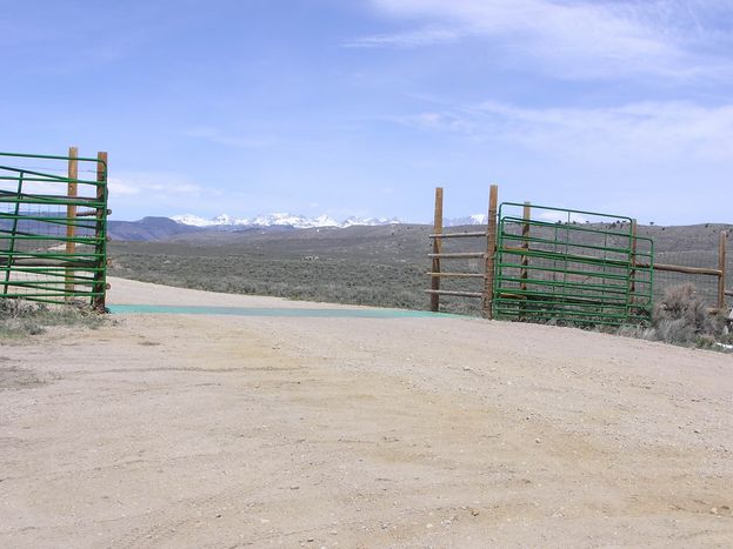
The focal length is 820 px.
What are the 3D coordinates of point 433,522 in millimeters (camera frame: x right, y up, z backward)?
(414, -1532, -5090)

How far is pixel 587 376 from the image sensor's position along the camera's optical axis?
9594 mm

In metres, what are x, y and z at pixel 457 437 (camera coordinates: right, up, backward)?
(0.74, -1.33, -6.70)

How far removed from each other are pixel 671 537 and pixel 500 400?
9.83 feet

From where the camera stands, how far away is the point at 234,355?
944cm

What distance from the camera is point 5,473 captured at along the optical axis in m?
5.46

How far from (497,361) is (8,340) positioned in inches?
228

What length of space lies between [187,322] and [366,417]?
219 inches

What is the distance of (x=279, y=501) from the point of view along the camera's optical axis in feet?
17.2

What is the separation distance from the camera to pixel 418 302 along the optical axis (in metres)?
26.1

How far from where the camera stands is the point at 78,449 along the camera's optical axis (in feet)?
19.4

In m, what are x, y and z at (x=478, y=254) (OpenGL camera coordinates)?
(2.24, 0.40, -16.52)

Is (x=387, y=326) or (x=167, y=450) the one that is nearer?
(x=167, y=450)

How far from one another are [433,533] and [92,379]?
424cm

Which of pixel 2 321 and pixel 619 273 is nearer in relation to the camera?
pixel 2 321

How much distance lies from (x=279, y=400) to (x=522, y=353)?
4.42m

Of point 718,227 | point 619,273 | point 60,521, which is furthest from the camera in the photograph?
point 718,227

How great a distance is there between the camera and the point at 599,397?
8.49 meters

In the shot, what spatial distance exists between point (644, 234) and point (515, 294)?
5437 cm

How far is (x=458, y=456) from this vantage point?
6254 millimetres

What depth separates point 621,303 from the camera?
18984mm

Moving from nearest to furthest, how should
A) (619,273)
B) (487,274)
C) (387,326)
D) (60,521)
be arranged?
(60,521), (387,326), (487,274), (619,273)
